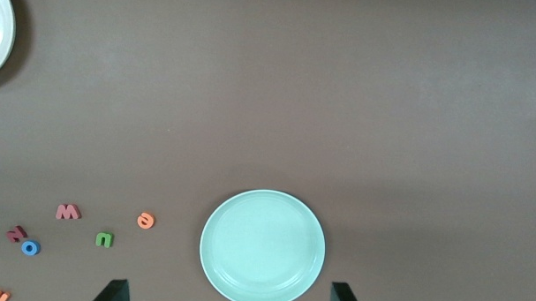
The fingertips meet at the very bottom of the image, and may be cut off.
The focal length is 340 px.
- How far forward, along the gripper's axis, is the blue plate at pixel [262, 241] from the tips of the jaws, in cm? Number only.
= 38.5
- Would you need to slide right to line up with the blue plate?
= yes
